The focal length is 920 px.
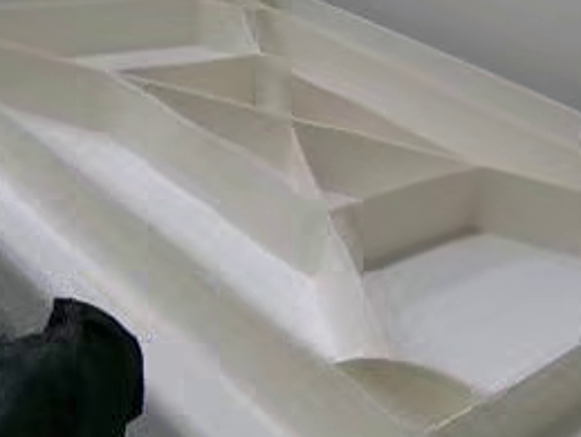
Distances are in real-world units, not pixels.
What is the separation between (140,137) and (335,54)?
19.0 cm

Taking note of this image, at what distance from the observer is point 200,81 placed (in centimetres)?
51.4

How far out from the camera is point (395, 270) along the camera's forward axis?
0.399 m

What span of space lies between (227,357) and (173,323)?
2.5 cm

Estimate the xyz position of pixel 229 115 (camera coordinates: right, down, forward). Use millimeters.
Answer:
(-29, -52, 475)

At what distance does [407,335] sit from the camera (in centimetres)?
35.3

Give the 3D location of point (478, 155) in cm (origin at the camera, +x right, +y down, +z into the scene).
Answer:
(10.7, -3.5, 50.8)

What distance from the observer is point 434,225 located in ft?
1.408

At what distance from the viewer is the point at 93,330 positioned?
0.318ft

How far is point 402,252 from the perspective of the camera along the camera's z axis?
16.26 inches

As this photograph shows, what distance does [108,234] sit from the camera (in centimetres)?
35.9

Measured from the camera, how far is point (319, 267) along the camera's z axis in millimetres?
372

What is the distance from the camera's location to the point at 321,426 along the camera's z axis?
10.85 inches

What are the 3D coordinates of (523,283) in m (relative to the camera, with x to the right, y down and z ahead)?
(0.108, 0.030, 0.413)
